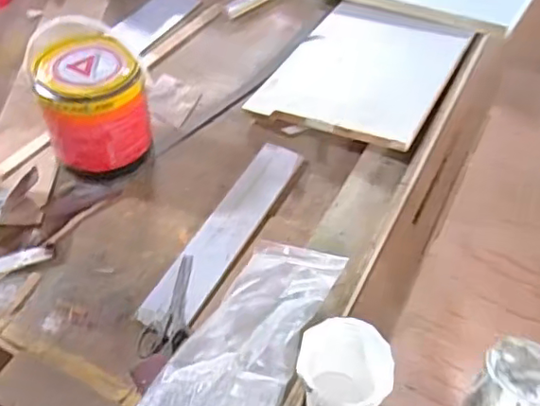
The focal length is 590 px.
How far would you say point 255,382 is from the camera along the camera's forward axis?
0.657 m

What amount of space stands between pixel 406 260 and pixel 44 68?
0.566m

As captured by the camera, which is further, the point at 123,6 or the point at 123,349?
the point at 123,6

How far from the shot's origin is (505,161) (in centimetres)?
91.6

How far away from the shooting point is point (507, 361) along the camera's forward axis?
0.543 meters

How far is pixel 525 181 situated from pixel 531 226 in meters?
0.086

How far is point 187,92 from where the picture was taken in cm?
103.1

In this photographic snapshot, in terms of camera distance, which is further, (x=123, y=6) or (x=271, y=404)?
(x=123, y=6)

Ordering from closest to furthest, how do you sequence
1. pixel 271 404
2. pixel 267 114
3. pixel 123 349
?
pixel 271 404
pixel 123 349
pixel 267 114

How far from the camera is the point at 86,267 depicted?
79.1cm

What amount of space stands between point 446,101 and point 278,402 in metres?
0.577

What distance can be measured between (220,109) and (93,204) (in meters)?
0.280

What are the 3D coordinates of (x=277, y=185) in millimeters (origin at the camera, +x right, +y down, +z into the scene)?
(12, -27, 886)

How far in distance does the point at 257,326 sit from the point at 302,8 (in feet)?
2.348

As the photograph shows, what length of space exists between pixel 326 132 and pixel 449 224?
0.238m

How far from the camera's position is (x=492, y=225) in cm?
84.0

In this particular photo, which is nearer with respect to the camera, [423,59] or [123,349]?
[123,349]

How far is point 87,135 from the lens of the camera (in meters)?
0.820

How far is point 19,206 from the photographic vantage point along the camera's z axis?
0.844 meters

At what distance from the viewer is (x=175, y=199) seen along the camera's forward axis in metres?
0.884

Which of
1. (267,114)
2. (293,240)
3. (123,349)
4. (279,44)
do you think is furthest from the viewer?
(279,44)

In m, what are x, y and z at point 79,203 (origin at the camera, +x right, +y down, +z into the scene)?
(-0.275, 0.000, 0.858)

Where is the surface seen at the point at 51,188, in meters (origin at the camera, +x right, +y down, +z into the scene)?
(-0.326, -0.022, 0.887)
